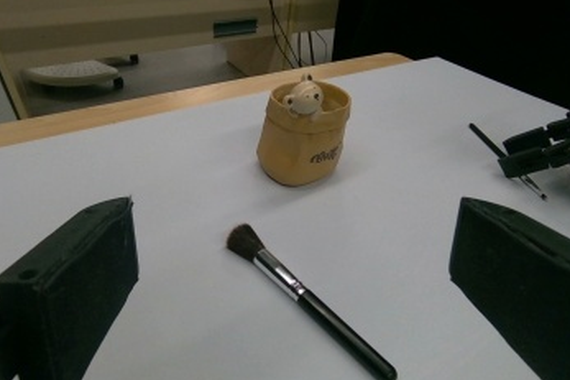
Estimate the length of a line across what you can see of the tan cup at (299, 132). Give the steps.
Actual size ≈ 7.7 cm
Edges: (264, 124), (343, 142)
Size in pixels = sqrt((343 - 264)^2 + (142 - 124)^2) = 81 px
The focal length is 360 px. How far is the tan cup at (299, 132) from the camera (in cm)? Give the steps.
Depth = focal length * actual size / size in pixels = 360 * 7.7 / 81 = 34.2 cm
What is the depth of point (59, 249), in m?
0.069
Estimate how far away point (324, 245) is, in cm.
29.2
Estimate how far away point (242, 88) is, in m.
0.564
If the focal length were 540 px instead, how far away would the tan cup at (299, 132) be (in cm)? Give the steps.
Depth = focal length * actual size / size in pixels = 540 * 7.7 / 81 = 51.3 cm
